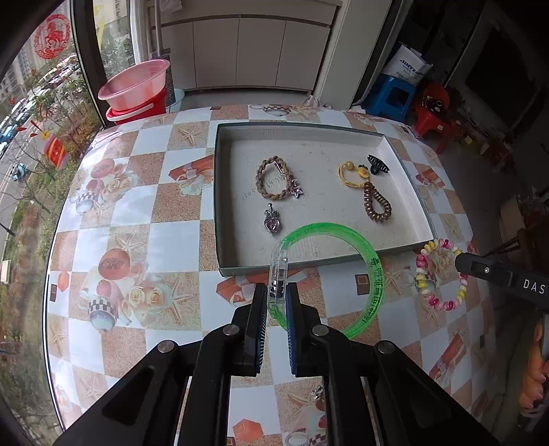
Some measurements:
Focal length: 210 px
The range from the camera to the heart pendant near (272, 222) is 240 millimeters.
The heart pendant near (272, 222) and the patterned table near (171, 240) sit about 120 millimeters from each other.
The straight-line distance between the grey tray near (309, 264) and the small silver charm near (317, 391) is 140 millimeters.
